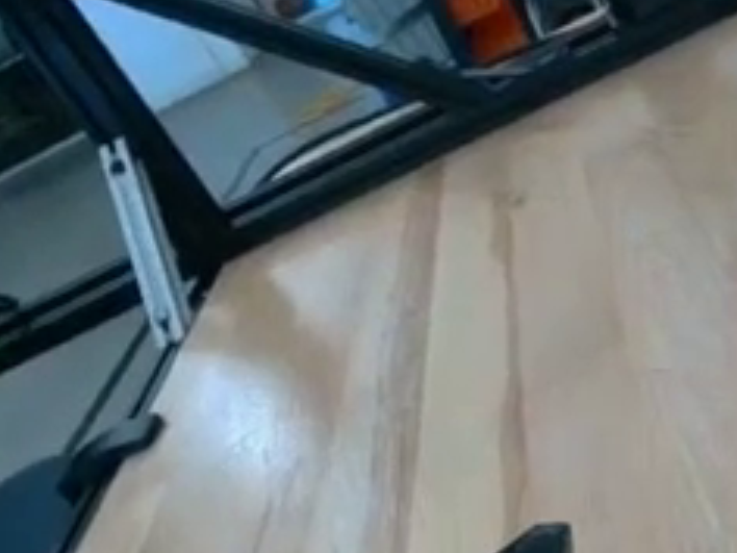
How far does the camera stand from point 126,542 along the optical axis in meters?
0.489

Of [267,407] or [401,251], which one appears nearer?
[267,407]

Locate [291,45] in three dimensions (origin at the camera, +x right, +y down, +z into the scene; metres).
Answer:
(-0.045, -0.151, 0.724)

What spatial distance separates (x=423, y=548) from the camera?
0.354m

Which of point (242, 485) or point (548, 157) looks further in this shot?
point (548, 157)

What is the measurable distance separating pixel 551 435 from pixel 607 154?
0.258m

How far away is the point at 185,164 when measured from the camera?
30.81 inches

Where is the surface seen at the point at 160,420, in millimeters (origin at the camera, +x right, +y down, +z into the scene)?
(-109, 79, 589)

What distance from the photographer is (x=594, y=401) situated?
0.370 metres

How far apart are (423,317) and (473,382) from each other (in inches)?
3.59

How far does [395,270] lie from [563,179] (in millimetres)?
110

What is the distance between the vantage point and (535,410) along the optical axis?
1.275 ft

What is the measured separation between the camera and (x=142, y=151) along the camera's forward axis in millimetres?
770

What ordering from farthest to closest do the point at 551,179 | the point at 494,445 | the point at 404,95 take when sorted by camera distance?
the point at 404,95 > the point at 551,179 > the point at 494,445

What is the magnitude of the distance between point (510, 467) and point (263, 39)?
0.438 metres

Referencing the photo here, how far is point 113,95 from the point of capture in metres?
0.751

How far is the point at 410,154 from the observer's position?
745 millimetres

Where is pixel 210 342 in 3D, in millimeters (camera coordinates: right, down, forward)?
(-93, 42, 669)

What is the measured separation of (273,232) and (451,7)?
220.6cm

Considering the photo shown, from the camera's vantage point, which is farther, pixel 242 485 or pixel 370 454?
pixel 242 485

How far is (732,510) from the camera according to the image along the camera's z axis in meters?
0.280

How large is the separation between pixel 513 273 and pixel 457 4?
247.2cm

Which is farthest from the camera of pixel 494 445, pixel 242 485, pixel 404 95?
pixel 404 95
